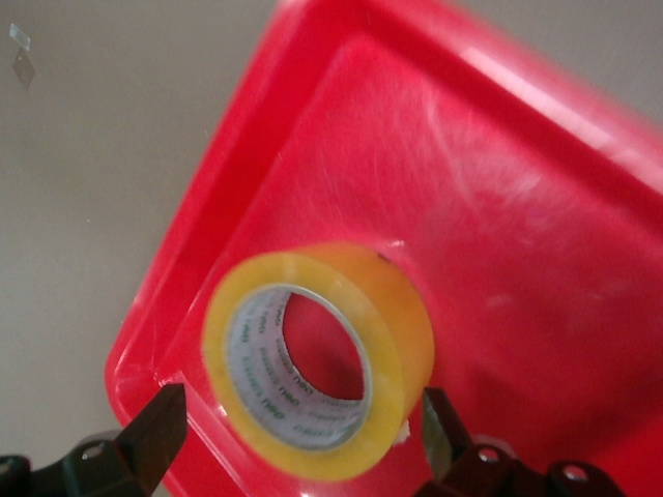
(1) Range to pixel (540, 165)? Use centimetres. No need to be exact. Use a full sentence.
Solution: Pixel (540, 165) has a depth from the camera of 17 cm.
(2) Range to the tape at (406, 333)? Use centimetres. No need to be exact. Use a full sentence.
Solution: The tape at (406, 333) has a depth from the camera of 17 cm.
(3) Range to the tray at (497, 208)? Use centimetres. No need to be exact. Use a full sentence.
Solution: The tray at (497, 208) has a depth from the camera of 18 cm.
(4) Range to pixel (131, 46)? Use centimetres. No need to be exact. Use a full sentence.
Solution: Pixel (131, 46) has a depth from the camera of 28 cm.
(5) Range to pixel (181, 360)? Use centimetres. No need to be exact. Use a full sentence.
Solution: Pixel (181, 360) has a depth from the camera of 30 cm.
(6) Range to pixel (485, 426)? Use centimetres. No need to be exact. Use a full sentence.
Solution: Pixel (485, 426) has a depth from the camera of 20 cm.
